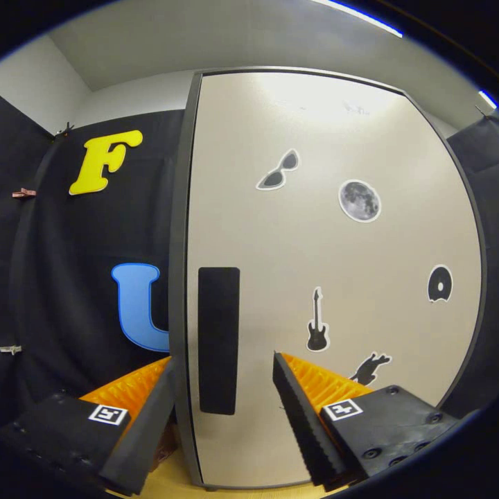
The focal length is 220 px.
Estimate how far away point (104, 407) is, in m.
0.068
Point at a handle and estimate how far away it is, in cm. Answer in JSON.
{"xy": [218, 340], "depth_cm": 16.9}
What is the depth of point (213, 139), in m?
0.203
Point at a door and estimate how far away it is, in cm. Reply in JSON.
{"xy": [330, 278], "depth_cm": 17.0}
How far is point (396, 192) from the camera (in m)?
0.168
